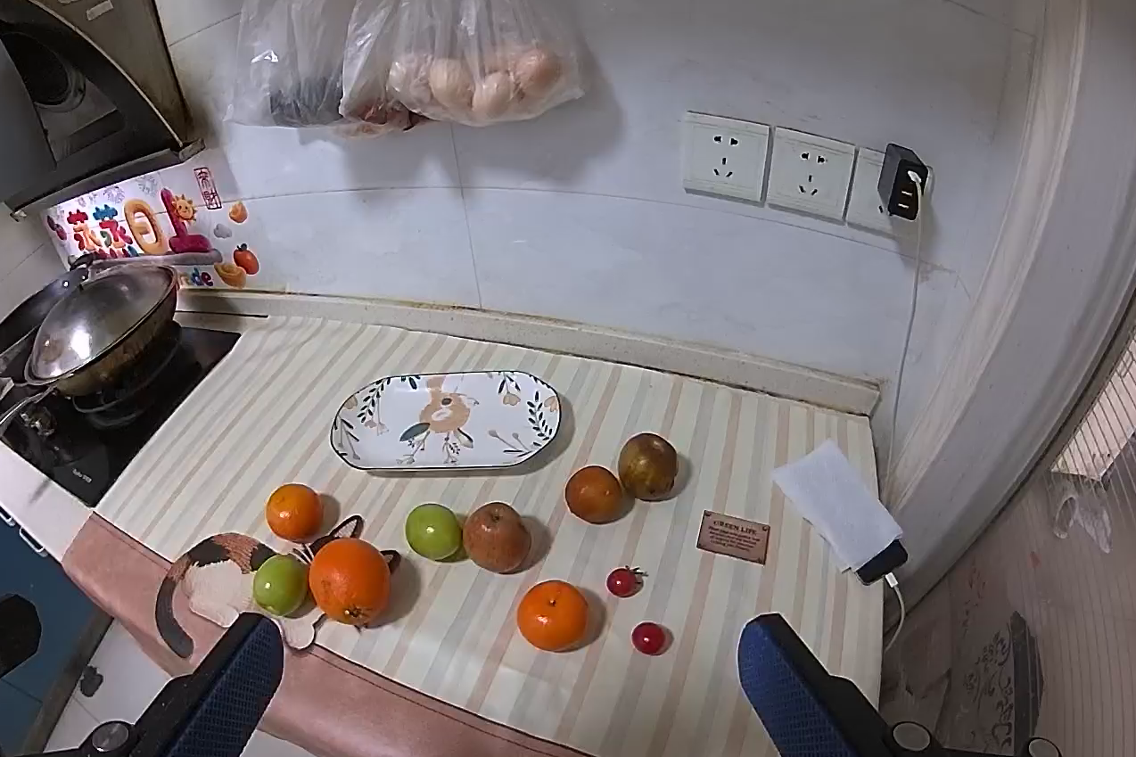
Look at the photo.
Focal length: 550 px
Input: Would you mind estimating how wide the green apple near 432,529 is? Tell me briefly.
Output: Around 55 mm, I'd say.
Input: What's the biggest dimension of the oval patterned plate near 476,420? Tell me briefly.
Output: Around 276 mm long.
Input: between the green apple near 432,529 and the striped cloth near 253,428 which is further from camera
Tell me briefly.
Output: I'd go with the striped cloth.
